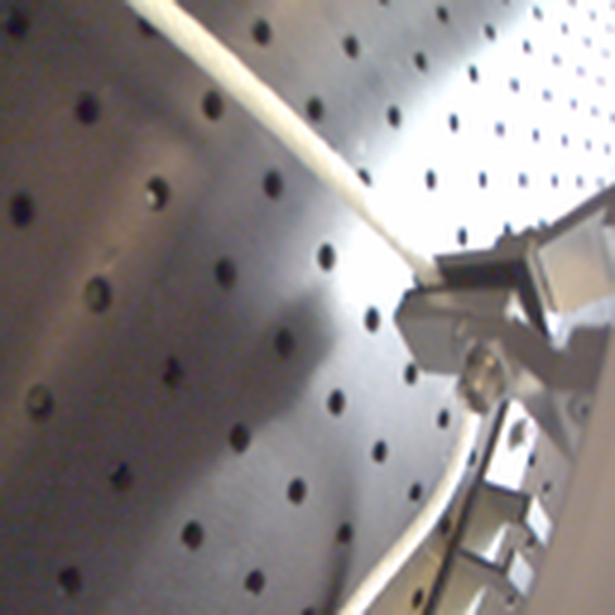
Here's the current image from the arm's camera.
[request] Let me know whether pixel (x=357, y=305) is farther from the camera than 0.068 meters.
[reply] yes
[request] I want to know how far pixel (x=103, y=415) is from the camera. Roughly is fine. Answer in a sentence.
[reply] The depth of pixel (x=103, y=415) is 0.11 meters.
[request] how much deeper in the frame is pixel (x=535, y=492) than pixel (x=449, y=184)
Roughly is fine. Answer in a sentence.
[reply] Measured from the camera, pixel (x=535, y=492) sits behind pixel (x=449, y=184) by 0.05 meters.
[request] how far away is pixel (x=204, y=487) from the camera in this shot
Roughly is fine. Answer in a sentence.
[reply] The camera sees pixel (x=204, y=487) at a depth of 0.13 meters.
